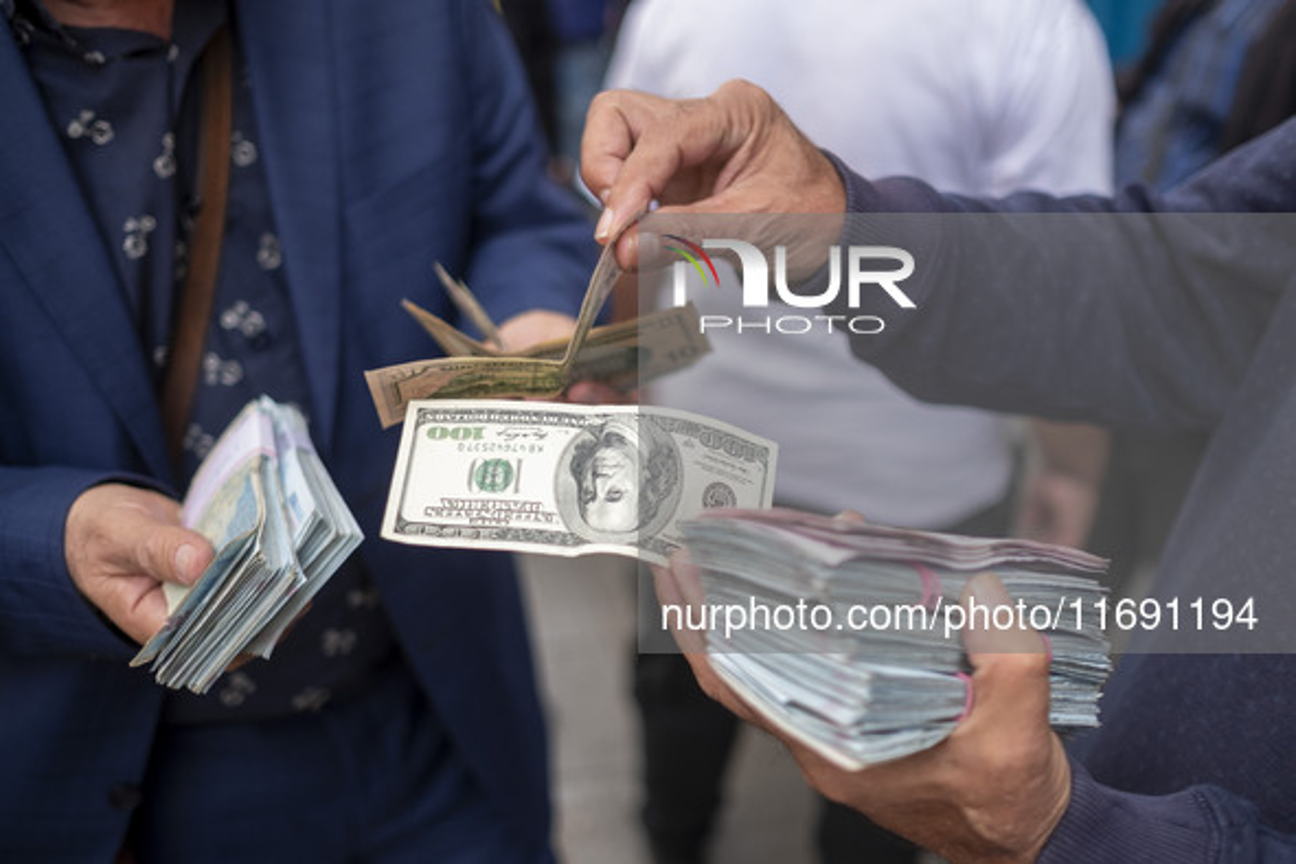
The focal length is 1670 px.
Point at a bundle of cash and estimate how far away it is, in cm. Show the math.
Location: (880, 623)
Edges: (665, 610), (1108, 645)
Apparent size = √((1108 − 665)² + (645 − 610)²) = 444 px
Real size ≈ 15.1 cm
Depth = focal length × real size ÷ apparent size = 1670 × 15.1 ÷ 444 = 56.8 cm
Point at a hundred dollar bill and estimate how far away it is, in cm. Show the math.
Location: (566, 479)
Edges: (395, 479), (772, 474)
Apparent size = √((772 − 395)² + (479 − 474)²) = 377 px
Real size ≈ 15.2 cm
Depth = focal length × real size ÷ apparent size = 1670 × 15.2 ÷ 377 = 67.3 cm
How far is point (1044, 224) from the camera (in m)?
0.730
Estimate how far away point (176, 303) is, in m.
0.755
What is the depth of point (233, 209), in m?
0.767
